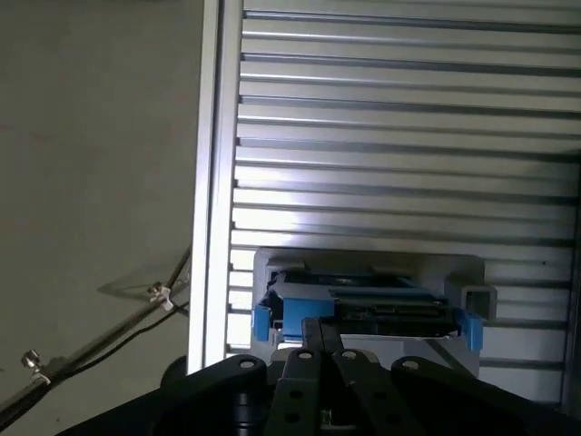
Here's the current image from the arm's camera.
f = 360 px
**Question:** How far is the disk seen at <363, 304> from where the picture was taken? Report lengths in centimetres. A rough figure will do. Digits only.
**Answer:** 20

**Question:** Depth reading at the surface at <241, 236>? Report lengths in centimetres. A rough figure will do. Digits only.
**Answer:** 35

**Question:** what depth is the surface at <90, 332> at
Report lengths in centimetres. A rough figure will do. Digits only.
**Answer:** 125

**Question:** How far into the scene is the surface at <321, 155>, counting from the camera? Report lengths in centimetres. A rough figure will do. Digits only.
**Answer:** 35

**Question:** What's the camera's distance to the surface at <223, 370>? Report lengths in centimetres. A rough figure will do. Digits only.
**Answer:** 10

**Question:** Where along the depth axis is the surface at <548, 195>, counting from the camera? Report lengths in centimetres. A rough figure will do. Digits only.
**Answer:** 35

**Question:** If I'm looking through this camera, how far away is the surface at <487, 181>? Report lengths in centimetres. A rough figure will do. Digits only.
**Answer:** 35

